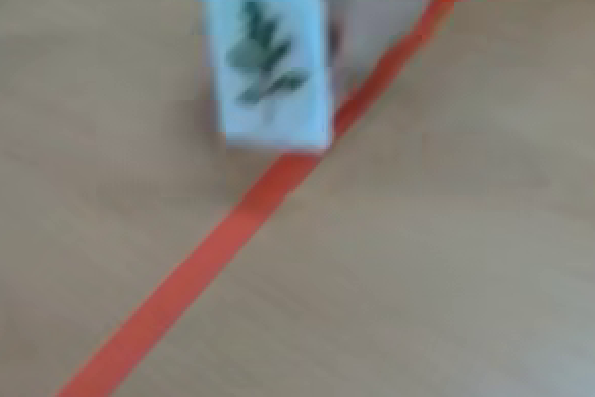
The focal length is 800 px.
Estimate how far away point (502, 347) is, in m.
0.381
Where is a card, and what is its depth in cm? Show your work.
Pixel: (263, 3)
Edges: (211, 56), (327, 51)
Span in the image = sqrt((327 - 211)**2 + (56 - 51)**2) = 116 px
Real span ~ 5.8 cm
Distance = focal length * real span / span in the image = 800 * 5.8 / 116 = 40.0 cm
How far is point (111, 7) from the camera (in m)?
0.545
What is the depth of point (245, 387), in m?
0.364
